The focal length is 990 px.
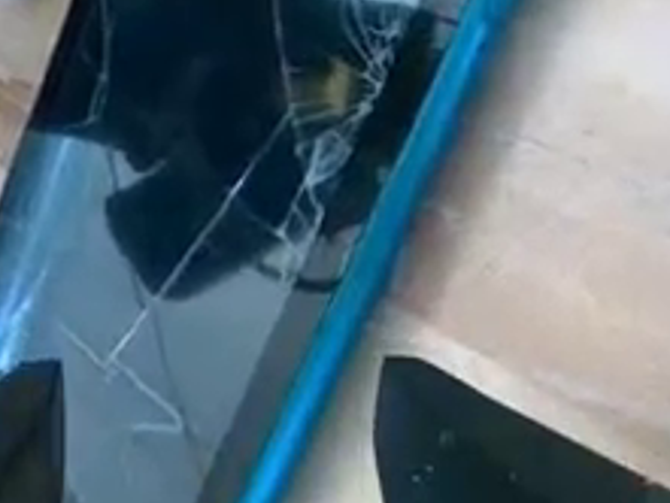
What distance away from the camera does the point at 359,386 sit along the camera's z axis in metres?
0.141

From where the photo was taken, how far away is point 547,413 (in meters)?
0.119

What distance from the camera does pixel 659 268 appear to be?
4.45 inches

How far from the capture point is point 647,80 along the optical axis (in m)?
0.116

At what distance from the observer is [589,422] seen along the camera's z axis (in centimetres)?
11.6

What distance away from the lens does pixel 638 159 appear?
0.116 m

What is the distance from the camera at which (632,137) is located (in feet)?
0.383
